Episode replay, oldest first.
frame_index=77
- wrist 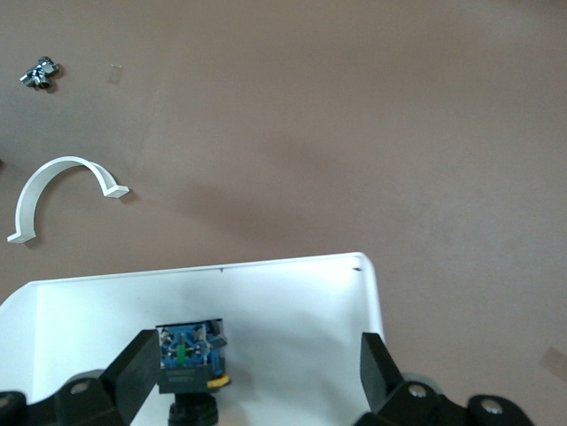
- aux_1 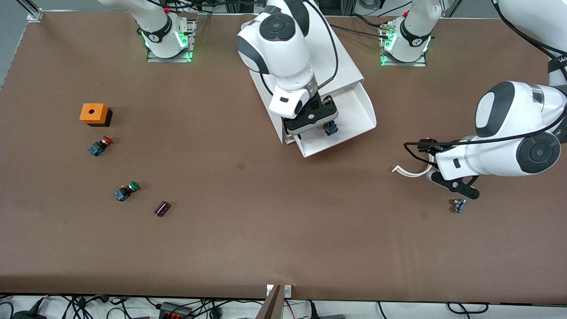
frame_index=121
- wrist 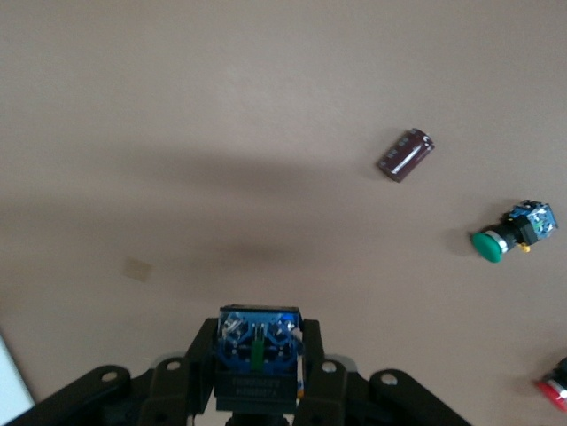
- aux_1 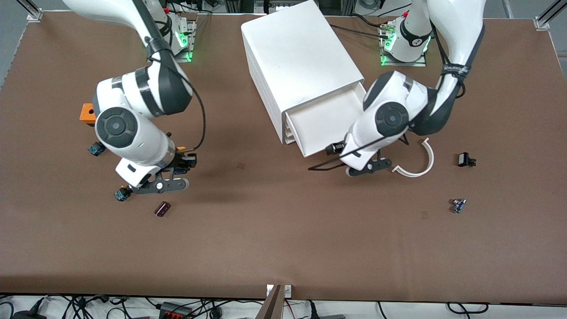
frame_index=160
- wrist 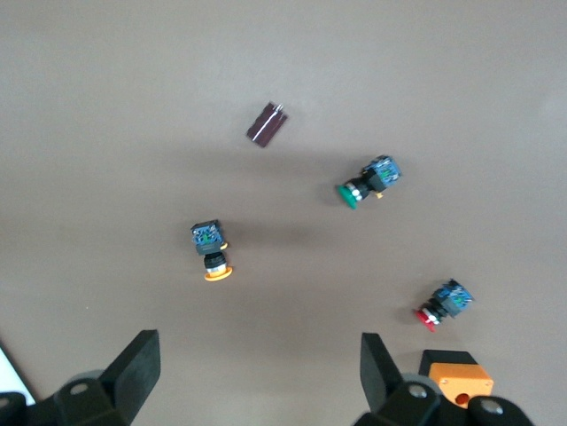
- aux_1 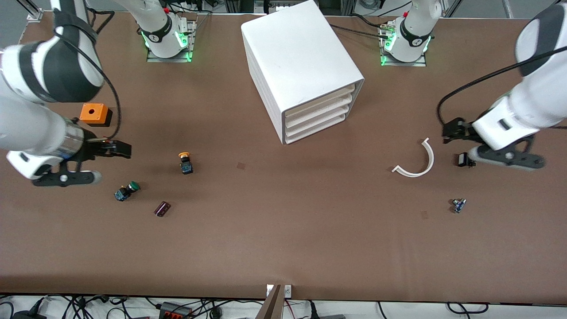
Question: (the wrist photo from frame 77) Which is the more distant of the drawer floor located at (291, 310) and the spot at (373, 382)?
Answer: the drawer floor located at (291, 310)

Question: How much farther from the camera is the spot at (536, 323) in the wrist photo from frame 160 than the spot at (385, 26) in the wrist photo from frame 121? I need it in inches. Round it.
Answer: 8 in

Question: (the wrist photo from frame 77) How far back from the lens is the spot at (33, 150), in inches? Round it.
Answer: 22 in

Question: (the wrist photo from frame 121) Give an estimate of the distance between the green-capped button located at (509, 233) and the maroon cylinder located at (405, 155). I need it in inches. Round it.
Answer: 6 in

